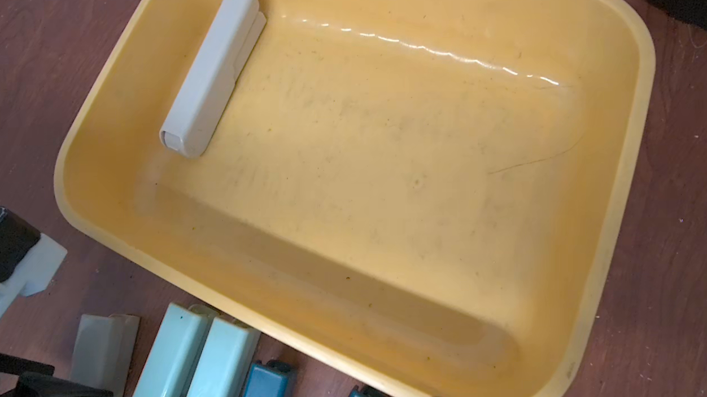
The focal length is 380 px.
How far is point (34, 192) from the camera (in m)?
0.351
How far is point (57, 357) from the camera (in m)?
0.304
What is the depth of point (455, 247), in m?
0.270
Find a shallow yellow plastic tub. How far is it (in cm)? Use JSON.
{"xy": [393, 211], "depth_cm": 28.5}
